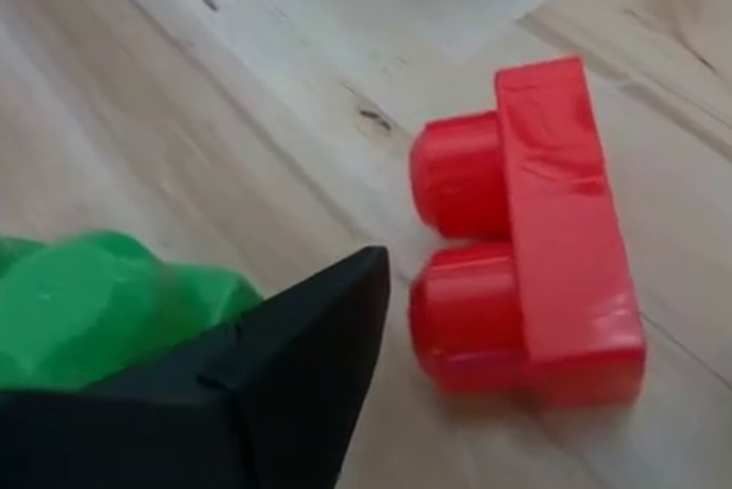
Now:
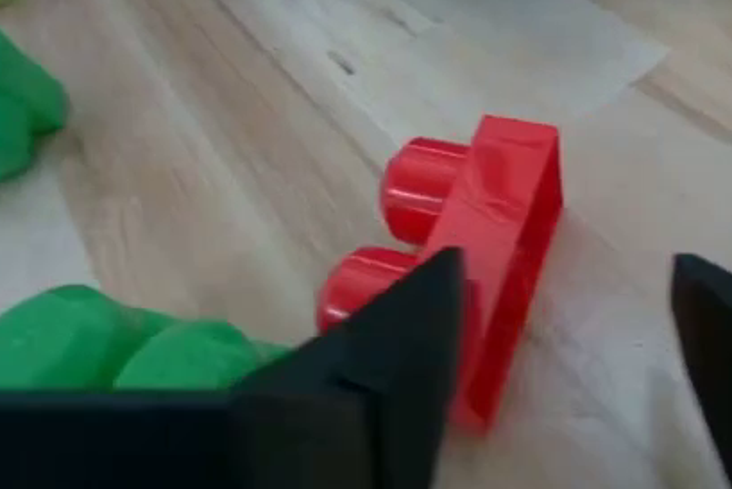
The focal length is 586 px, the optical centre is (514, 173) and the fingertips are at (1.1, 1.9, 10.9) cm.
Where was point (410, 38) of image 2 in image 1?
out of view
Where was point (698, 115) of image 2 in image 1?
[583, 53]
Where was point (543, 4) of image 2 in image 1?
out of view
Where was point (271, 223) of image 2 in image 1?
[115, 166]
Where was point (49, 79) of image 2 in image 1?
out of view
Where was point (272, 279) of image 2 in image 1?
[116, 225]
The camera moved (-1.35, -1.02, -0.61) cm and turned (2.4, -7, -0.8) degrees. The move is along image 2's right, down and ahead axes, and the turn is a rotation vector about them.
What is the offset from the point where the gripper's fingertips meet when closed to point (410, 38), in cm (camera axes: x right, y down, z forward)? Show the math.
In image 1: out of view, so can't triangulate
Depth by eye ≈ 20.5 cm
Right of the camera = (x - centre x) * depth / focal length = (410 - 514) * 20.5 / 586 = -3.6 cm
Down from the camera = (y - centre y) * depth / focal length = (38 - 173) * 20.5 / 586 = -4.7 cm
From the fingertips = (right, down, depth) - fingertips = (-3.6, -4.7, 20.5) - (1.1, 1.9, 10.9) = (-4.7, -6.6, 9.6) cm
Between the fingers? no
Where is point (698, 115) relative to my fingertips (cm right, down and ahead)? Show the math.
In image 1: (583, 53)
Lens distortion: small
With the camera's turn undone = (583, 53) rotated by (-2.4, 7, 0.8) degrees = (658, 78)
Parallax in x = 658 - 698 = -40 px
Pixels from centre = 658 - 514 = 144 px
Depth = (focal length * move right - pixels from centre * move ahead) / parallax = (586 * (-1.35) - 144 * (-0.61)) / (-40) = (-791.1 - (-87.84)) / (-40) = -703.26 / (-40) = 17.6 cm
Right of the camera = (x - centre x) * depth / focal length = (698 - 514) * 17.6 / 586 = 5.5 cm
Down from the camera = (y - centre y) * depth / focal length = (115 - 173) * 17.6 / 586 = -1.7 cm
From the fingertips = (right, down, depth) - fingertips = (5.5, -1.7, 17.6) - (1.1, 1.9, 10.9) = (4.4, -3.6, 6.7) cm
Between the fingers? no
